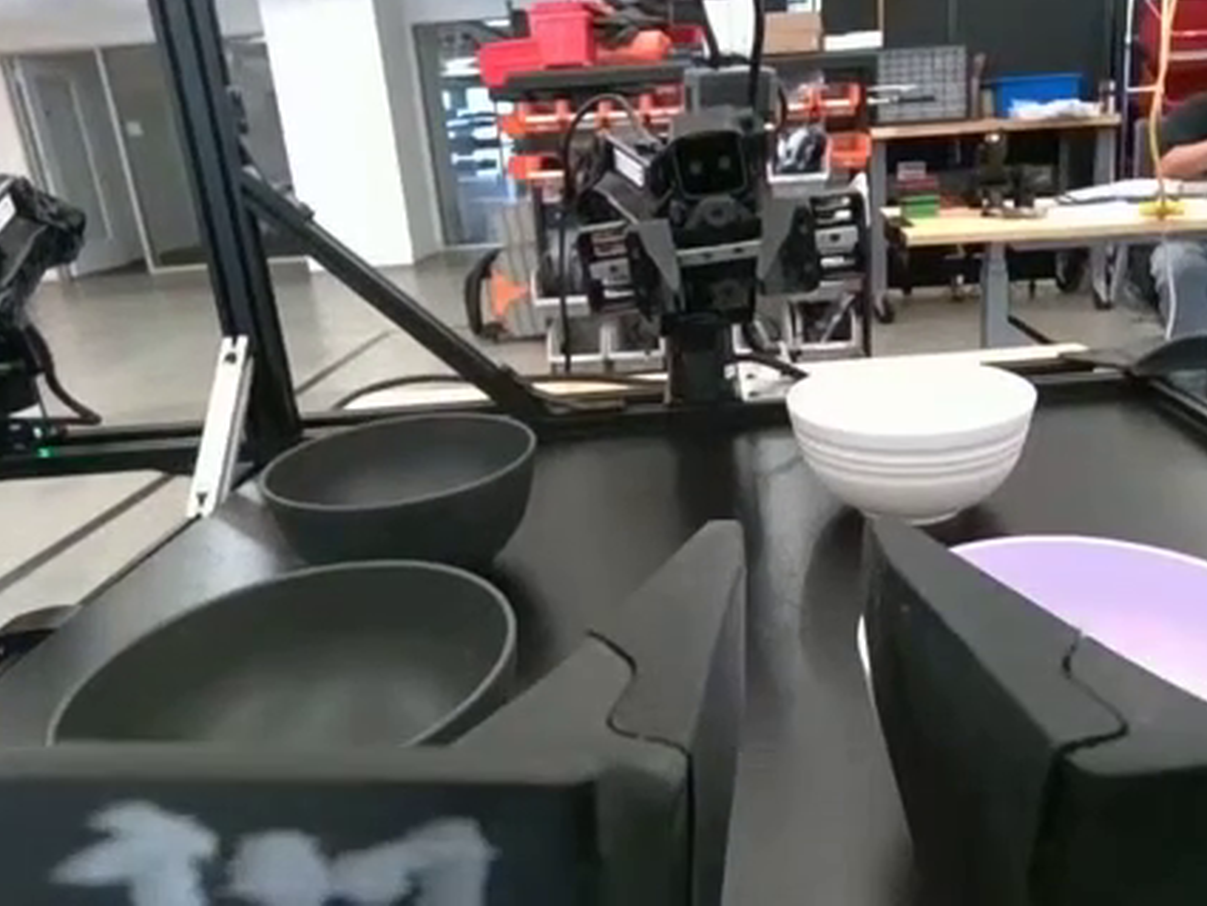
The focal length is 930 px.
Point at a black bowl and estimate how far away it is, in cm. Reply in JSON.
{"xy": [362, 481], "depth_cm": 55.7}
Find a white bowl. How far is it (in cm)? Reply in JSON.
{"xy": [893, 407], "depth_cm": 59.7}
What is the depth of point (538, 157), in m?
2.357
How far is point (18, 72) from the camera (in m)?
4.909
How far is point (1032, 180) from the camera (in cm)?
271.1
